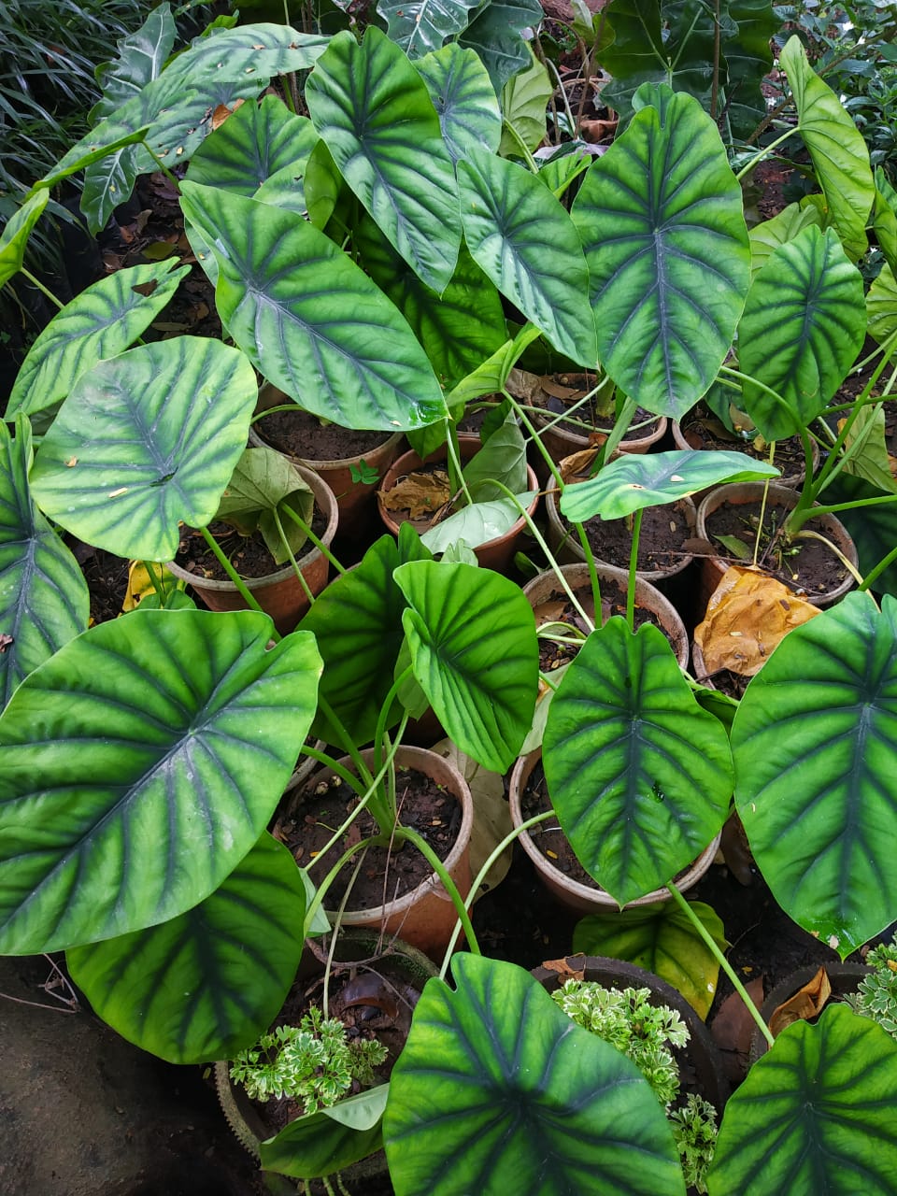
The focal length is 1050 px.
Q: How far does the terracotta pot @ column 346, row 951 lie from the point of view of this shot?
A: 97.4 cm
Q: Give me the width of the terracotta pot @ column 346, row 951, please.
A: 23.8 cm
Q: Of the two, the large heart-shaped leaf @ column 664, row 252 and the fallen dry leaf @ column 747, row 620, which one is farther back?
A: the fallen dry leaf
